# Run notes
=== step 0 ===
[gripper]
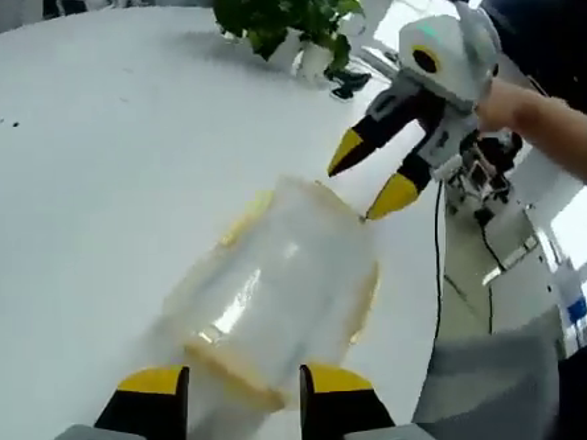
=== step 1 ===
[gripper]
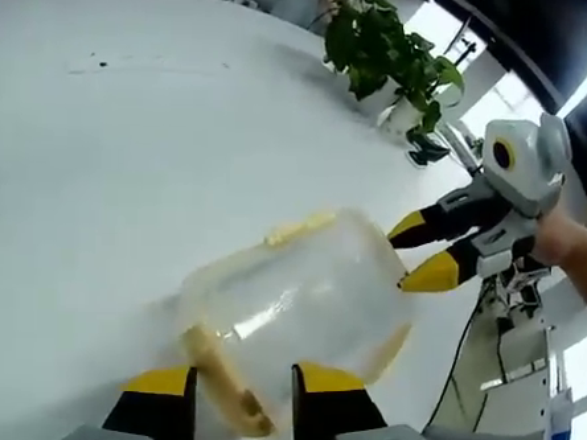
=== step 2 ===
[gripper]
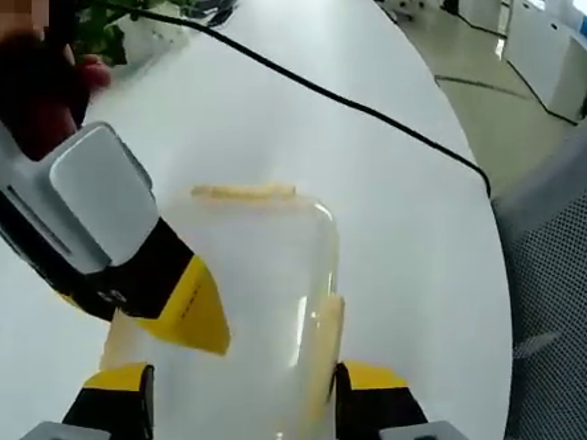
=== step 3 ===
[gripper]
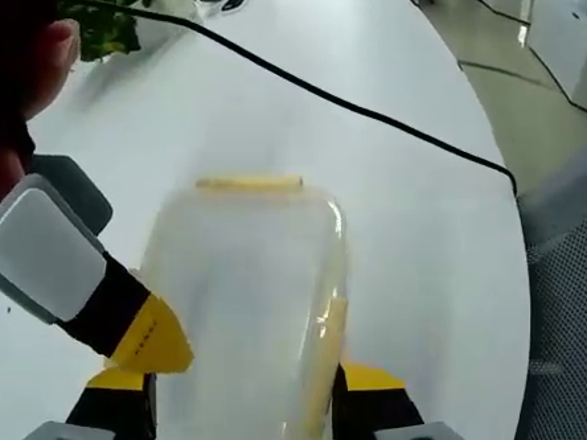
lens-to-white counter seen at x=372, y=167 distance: 22.9 cm
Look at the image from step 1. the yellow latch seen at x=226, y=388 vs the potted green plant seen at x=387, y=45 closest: the yellow latch
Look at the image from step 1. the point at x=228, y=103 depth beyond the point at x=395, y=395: 10.2 cm
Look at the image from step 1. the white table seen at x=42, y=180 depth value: 15.4 cm
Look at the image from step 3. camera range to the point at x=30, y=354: 19.7 cm
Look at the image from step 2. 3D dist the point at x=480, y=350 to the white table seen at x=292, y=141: 25.6 cm
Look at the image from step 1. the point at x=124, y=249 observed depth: 17.4 cm
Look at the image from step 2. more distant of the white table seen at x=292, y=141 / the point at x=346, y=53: the point at x=346, y=53
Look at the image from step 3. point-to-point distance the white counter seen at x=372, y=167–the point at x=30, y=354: 43.9 cm
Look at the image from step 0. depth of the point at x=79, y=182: 21.4 cm
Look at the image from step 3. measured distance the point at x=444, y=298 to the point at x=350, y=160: 13.6 cm
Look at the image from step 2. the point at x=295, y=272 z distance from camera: 20.7 cm
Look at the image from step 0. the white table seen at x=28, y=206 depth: 17.0 cm
